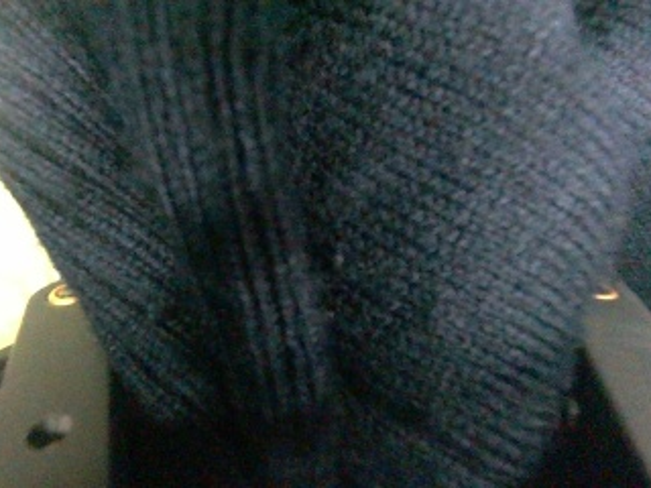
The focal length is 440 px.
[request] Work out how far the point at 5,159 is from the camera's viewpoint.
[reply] 5.4 centimetres
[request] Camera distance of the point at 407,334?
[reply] 6.2 centimetres
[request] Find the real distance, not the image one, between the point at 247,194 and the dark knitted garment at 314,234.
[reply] 1.1 centimetres
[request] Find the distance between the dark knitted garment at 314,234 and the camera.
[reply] 6.0 centimetres
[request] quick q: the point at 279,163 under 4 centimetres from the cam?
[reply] No
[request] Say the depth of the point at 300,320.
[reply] 6.1 centimetres
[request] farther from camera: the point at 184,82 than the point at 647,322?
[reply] No
